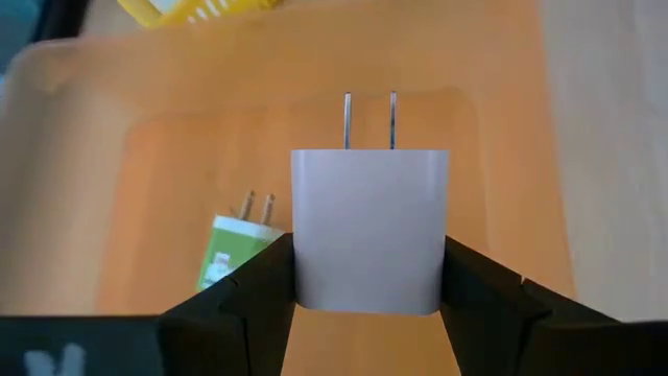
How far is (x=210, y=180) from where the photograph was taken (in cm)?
21.2

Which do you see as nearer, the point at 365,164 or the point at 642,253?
the point at 365,164

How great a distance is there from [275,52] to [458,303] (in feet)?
0.478

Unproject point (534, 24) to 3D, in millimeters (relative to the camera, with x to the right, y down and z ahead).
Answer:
(109, -92, 184)

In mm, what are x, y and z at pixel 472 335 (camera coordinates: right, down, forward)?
(32, 34, 79)

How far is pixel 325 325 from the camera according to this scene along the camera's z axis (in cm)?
17.4

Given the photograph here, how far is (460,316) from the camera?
0.084 metres

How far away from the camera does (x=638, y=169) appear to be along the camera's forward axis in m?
0.156

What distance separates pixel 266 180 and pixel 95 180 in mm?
108

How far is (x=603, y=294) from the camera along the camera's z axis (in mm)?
148

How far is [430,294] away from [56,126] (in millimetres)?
221

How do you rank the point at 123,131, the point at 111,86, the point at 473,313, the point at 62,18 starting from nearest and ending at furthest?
1. the point at 473,313
2. the point at 111,86
3. the point at 123,131
4. the point at 62,18

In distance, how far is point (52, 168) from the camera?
0.616 ft

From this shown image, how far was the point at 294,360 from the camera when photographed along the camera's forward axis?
0.074 meters

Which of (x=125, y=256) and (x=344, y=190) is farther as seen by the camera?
(x=125, y=256)

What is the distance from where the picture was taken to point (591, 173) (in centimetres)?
16.0

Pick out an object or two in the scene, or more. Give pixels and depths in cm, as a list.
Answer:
- white plug adapter (367,224): 8.4 cm
- green-and-white adapter (232,251): 15.9 cm

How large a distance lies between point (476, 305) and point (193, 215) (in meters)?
0.179
